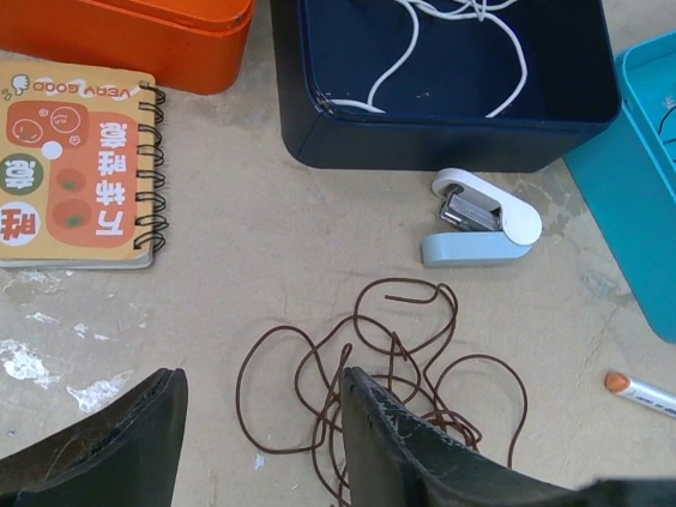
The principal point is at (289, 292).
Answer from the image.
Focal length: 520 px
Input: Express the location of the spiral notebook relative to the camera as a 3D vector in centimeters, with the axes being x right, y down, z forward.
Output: (-10.7, -5.6, 25.6)
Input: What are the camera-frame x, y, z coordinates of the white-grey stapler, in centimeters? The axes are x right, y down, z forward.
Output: (11.9, -4.1, 29.7)
